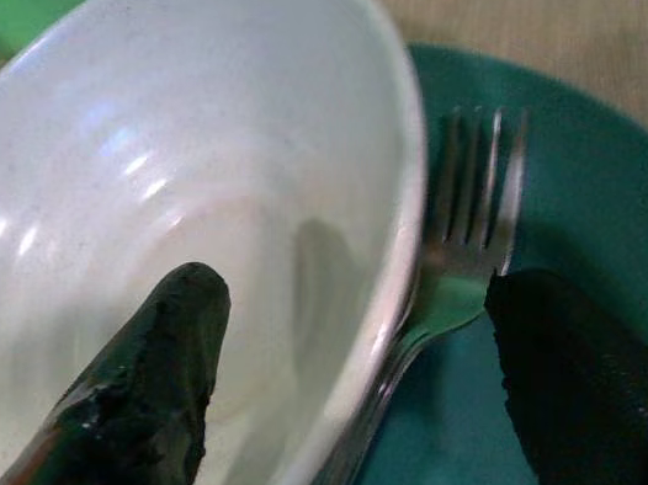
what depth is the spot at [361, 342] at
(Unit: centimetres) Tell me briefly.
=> The range from the camera to the spot at [361, 342] is 8.3 cm.
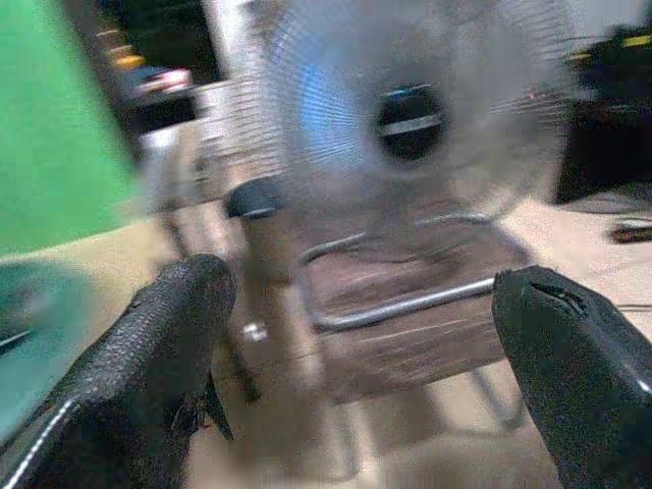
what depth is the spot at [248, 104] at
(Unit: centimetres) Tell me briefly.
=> The range from the camera to the spot at [248, 104] is 50.4 cm.
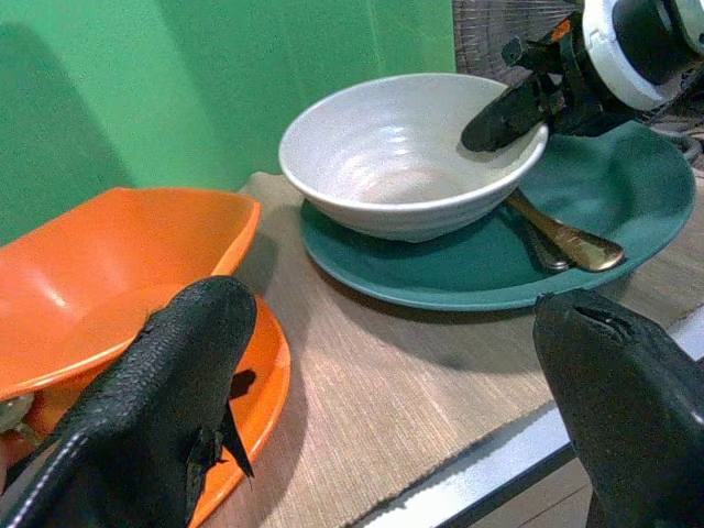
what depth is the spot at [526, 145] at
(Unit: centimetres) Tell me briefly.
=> The range from the camera to the spot at [526, 145] is 23.9 cm.
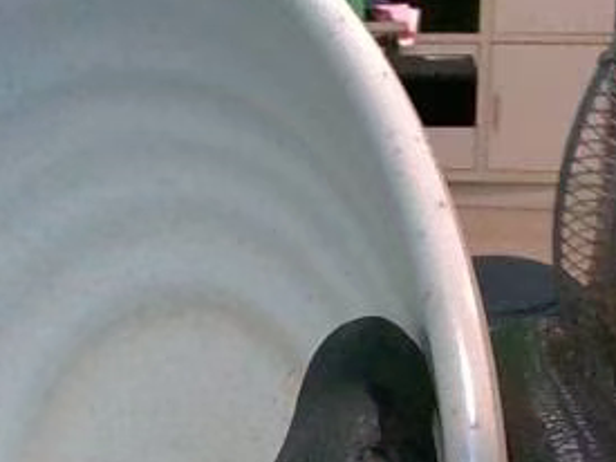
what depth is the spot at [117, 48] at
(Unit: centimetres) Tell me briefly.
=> The range from the camera to the spot at [117, 48] is 12.8 cm.
